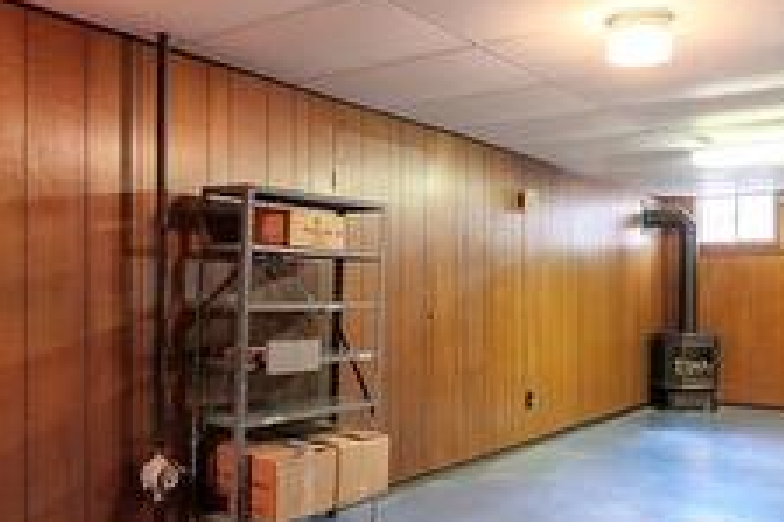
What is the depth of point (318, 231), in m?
3.682
